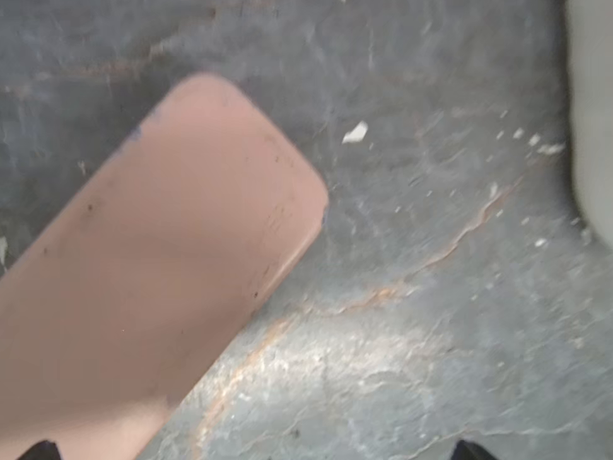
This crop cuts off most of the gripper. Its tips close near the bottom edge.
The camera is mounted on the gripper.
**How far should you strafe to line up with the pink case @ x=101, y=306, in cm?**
It comes to 5 cm left.

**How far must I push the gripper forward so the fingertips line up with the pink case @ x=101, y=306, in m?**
That'd be 0.04 m.

